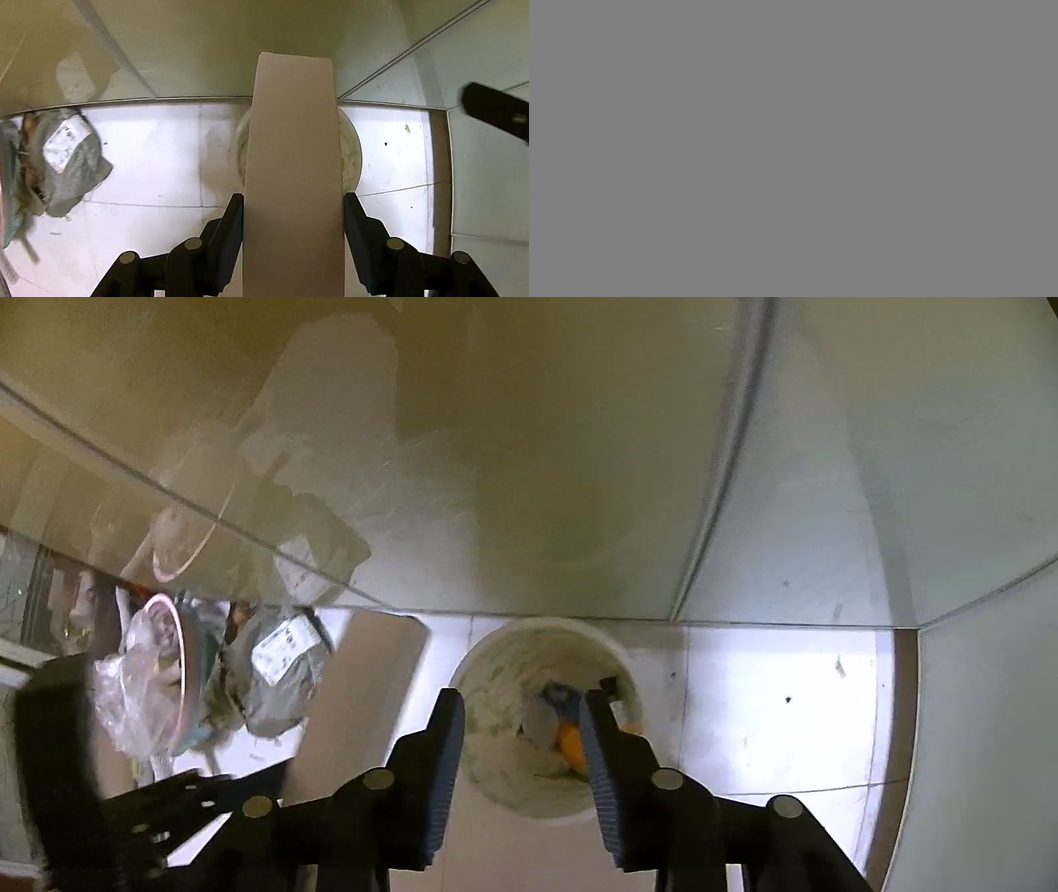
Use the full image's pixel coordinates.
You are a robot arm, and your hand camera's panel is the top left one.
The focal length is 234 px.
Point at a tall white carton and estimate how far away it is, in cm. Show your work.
Pixel: (295, 184)
Edges: (245, 188), (341, 188)
Apparent size = 341 - 245 = 96 px
Actual size ≈ 5.1 cm
Depth = focal length × actual size / apparent size = 234 × 5.1 / 96 = 12.4 cm
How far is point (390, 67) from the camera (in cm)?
30.3
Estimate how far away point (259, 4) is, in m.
0.166
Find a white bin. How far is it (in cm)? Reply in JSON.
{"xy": [352, 153], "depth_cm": 33.6}
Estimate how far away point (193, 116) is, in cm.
45.0
